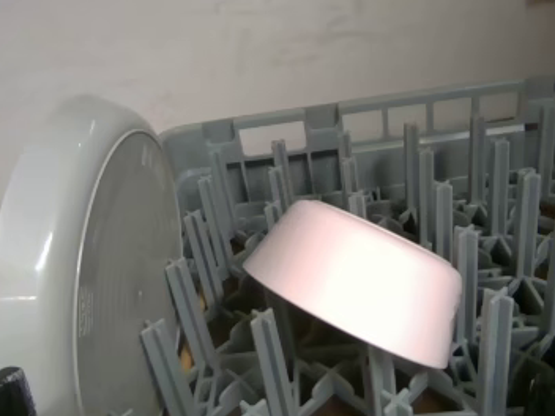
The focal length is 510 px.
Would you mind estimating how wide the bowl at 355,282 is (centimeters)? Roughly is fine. 5 centimeters
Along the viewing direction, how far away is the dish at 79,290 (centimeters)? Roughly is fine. 20 centimeters
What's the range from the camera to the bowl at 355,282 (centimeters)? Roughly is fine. 24 centimeters
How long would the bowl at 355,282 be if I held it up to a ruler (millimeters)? 105 millimeters
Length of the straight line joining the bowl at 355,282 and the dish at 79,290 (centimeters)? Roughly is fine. 12 centimeters
